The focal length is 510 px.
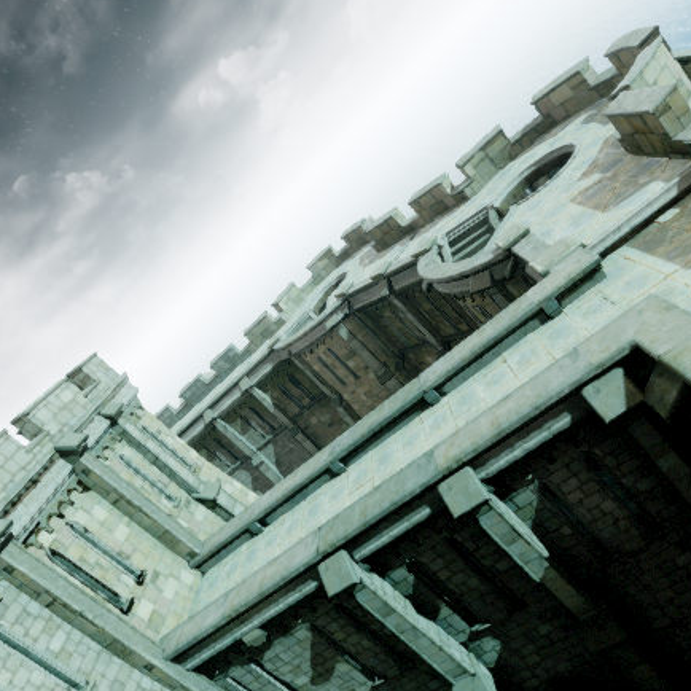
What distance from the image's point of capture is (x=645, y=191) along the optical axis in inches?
499

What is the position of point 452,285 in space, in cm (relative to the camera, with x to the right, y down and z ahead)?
(368, -204, 1835)

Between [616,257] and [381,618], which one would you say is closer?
[381,618]

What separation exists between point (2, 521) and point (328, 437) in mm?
24385

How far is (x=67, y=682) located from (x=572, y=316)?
1377 cm

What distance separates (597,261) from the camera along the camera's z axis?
11.6 meters

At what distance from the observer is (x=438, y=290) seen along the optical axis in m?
19.9

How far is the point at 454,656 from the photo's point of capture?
451 inches

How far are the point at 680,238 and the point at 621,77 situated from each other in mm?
11322

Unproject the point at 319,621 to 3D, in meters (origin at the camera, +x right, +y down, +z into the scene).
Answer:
(-0.66, 6.55, 11.80)

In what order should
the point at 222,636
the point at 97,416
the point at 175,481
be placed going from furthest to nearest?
the point at 175,481, the point at 97,416, the point at 222,636

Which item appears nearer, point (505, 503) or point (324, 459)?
point (505, 503)

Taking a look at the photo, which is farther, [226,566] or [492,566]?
[226,566]

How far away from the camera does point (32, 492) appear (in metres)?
12.4

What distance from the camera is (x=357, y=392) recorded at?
99.5 ft

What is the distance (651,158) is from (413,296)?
12145mm

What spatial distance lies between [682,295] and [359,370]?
67.5 ft

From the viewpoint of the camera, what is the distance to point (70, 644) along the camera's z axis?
10.9 m

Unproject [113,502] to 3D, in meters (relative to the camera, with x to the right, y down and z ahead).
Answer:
(-6.87, 4.67, 14.36)

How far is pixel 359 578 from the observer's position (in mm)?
10419

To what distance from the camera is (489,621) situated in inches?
457

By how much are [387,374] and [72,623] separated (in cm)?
2018

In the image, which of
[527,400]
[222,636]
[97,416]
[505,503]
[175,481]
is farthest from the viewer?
[175,481]
